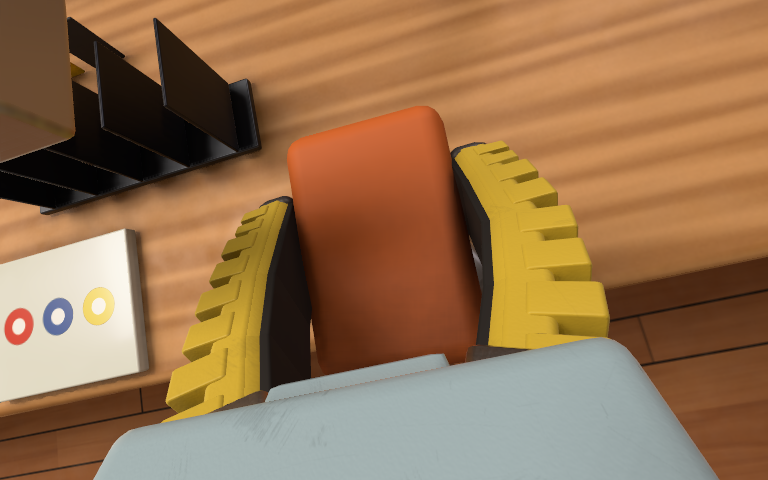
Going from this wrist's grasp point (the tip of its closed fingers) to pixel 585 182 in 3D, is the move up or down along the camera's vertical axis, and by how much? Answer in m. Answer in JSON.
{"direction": "up", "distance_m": 0.032}

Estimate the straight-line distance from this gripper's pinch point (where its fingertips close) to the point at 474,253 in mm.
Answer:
114

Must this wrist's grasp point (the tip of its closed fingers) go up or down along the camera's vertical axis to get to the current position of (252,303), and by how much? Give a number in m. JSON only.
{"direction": "down", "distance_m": 0.028}

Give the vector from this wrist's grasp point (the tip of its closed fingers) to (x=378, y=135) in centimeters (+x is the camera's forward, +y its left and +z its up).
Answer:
(-1.5, 0.0, 2.4)

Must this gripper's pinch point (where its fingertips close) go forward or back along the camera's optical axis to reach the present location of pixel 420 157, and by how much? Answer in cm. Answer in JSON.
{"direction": "back", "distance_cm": 1.9}

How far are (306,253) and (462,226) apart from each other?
54 millimetres

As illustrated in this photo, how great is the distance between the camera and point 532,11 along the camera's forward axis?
0.980ft

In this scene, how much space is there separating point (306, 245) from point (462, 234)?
0.054 m

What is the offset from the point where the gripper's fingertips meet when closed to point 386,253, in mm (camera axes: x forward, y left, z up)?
(-20, -3, -16)

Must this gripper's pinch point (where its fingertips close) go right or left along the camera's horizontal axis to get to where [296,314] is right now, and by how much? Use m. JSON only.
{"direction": "left", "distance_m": 0.025}

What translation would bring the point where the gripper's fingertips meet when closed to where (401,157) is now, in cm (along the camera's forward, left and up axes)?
(-1.8, -0.8, 1.6)

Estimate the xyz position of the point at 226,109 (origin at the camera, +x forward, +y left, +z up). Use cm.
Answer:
(32.0, 13.9, 11.5)

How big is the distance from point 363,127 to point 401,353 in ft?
0.255

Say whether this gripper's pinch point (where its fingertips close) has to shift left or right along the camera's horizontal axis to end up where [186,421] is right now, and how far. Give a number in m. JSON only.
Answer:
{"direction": "left", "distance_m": 0.029}

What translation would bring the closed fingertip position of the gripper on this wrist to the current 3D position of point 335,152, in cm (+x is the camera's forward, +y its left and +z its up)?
(-1.3, 1.5, 1.9)

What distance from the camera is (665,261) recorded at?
0.842 feet

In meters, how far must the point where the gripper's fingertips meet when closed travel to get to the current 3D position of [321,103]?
0.222

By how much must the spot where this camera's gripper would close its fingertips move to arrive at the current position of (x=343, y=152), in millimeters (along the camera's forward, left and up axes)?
(-13, 12, 19)

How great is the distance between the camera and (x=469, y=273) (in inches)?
4.57

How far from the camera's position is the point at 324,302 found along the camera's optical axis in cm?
12.2
